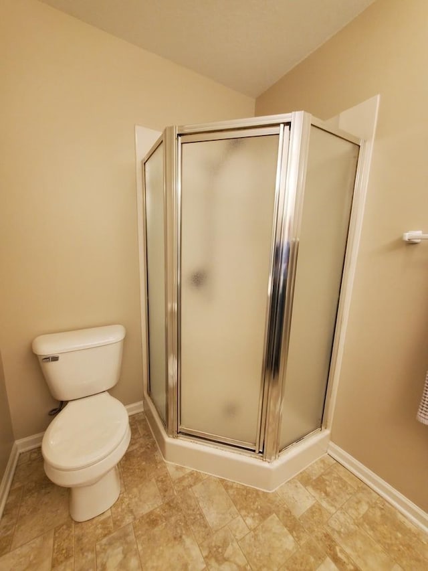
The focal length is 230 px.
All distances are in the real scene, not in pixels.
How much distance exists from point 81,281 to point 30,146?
773 mm

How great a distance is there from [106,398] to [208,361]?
2.18 feet

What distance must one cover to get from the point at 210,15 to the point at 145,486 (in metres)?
2.56

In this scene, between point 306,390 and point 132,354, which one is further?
point 132,354

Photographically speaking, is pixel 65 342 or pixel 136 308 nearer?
pixel 65 342

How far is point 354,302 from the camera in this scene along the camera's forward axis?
1343 mm

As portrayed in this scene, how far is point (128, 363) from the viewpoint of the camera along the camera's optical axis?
1725 mm

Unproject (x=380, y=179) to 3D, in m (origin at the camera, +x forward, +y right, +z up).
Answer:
(1.18, 0.87, 0.55)

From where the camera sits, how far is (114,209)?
149 cm

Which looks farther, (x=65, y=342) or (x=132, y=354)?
(x=132, y=354)

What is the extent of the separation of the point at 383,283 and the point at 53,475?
5.99ft

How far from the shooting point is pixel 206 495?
1.23 meters

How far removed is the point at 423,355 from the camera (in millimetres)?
1087

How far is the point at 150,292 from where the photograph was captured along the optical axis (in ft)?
5.41

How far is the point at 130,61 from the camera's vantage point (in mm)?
1381

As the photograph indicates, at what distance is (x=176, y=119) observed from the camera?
157cm

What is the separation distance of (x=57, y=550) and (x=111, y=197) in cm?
179

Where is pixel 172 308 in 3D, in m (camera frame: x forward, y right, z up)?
(1.26, -0.23, -0.13)

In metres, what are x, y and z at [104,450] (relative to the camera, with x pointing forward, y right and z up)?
(1.03, -0.50, -0.75)

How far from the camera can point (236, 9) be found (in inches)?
45.0

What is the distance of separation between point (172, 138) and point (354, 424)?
6.28 ft
